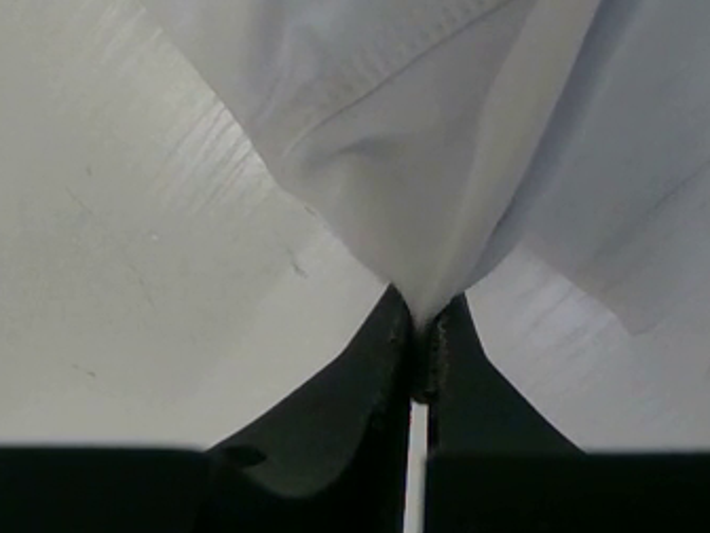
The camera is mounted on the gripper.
<question>For this image, is pixel (596, 383) less than 100 millimetres away from the camera? Answer yes or no.</question>
<answer>No.</answer>
<question>Out of pixel (334, 364) and pixel (55, 373), which one is the farther away?</question>
<answer>Pixel (55, 373).</answer>
<question>Which lies at a shorter distance from the camera: pixel (480, 117) or pixel (324, 271)?</question>
<answer>Pixel (480, 117).</answer>
<question>whats closer to the camera pixel (296, 115) or pixel (235, 392)</question>
<answer>Pixel (296, 115).</answer>
